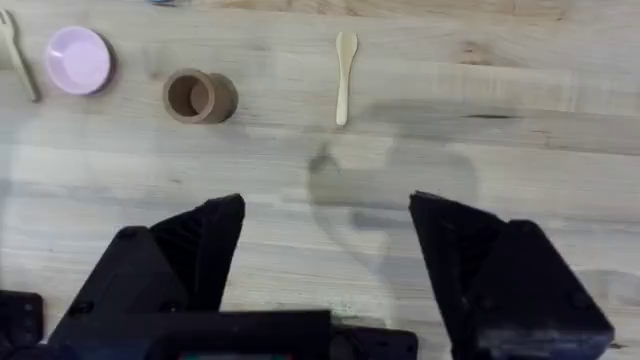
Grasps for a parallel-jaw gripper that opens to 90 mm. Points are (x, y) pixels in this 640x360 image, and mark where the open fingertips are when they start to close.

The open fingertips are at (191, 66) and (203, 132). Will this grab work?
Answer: Yes

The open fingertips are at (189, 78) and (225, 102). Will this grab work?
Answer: No

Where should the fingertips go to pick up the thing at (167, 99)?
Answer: [[196, 134], [208, 65]]

